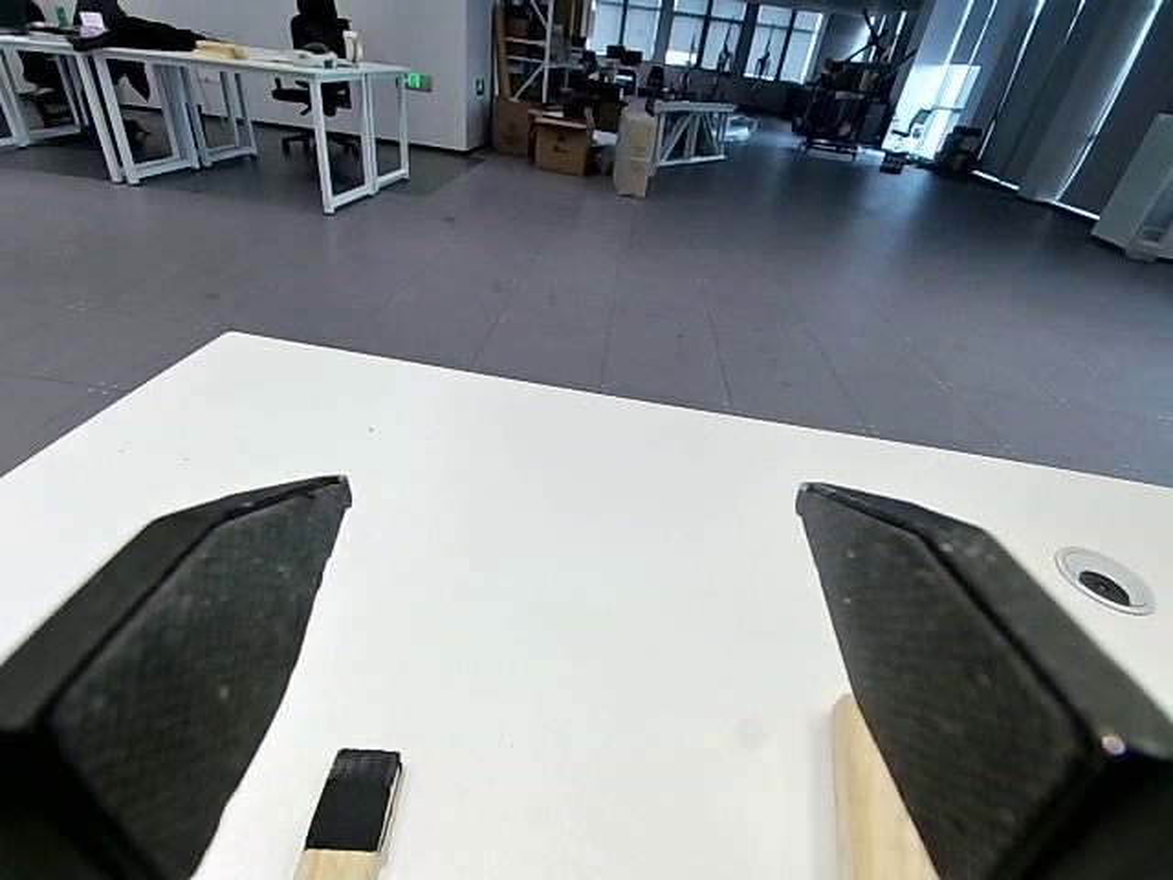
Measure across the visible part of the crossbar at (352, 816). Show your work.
Actual span ≈ 2.7 cm
Edge pixels: (315, 808), (388, 825)
Apparent span = √((388 − 315)² + (825 − 808)²) = 75 px
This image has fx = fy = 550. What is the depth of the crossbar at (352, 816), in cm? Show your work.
Distance = focal length × actual span ÷ apparent span = 550 × 2.7 ÷ 75 = 19.8 cm
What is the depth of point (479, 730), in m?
0.241
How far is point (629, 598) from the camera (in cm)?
30.9
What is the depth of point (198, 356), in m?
0.457
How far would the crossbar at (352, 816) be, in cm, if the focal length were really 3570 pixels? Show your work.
Distance = focal length × actual span ÷ apparent span = 3570 × 2.7 ÷ 75 = 128.5 cm
